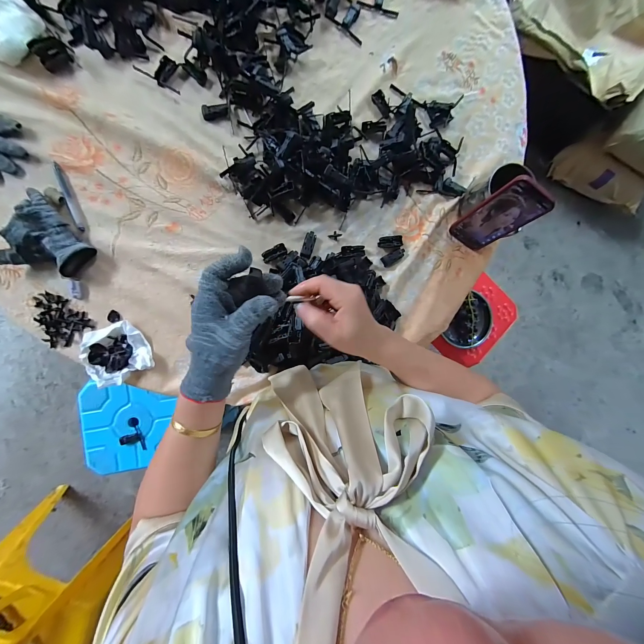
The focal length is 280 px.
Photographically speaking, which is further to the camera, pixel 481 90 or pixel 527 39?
pixel 527 39

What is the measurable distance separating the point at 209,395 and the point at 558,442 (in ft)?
1.023

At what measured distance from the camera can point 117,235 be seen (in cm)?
49.3

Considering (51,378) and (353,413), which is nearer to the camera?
(353,413)

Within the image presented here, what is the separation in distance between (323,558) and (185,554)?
5.13 inches

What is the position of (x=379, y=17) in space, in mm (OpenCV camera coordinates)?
(115, -611, 556)

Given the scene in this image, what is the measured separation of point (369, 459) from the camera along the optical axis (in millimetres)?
219

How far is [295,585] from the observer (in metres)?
0.175

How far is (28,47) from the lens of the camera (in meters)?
0.460

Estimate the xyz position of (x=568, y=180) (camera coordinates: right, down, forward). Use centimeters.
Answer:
(138.3, -79.6, 155.7)

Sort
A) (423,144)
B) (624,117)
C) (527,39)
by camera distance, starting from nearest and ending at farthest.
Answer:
(423,144) → (527,39) → (624,117)

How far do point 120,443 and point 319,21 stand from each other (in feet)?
3.556

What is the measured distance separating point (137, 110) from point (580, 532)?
30.21 inches

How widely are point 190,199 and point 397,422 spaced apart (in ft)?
1.672

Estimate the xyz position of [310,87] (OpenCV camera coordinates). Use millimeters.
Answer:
(-23, -453, 535)

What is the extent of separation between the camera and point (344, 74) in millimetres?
545

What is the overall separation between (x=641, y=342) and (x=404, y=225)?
2.035 meters

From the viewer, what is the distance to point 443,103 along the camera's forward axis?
21.98 inches

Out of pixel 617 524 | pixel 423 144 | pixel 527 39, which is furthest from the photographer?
pixel 527 39

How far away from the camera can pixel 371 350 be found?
1.060 ft

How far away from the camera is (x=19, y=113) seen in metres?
0.469

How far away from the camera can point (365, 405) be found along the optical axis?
301 millimetres

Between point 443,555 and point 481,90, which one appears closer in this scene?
point 443,555
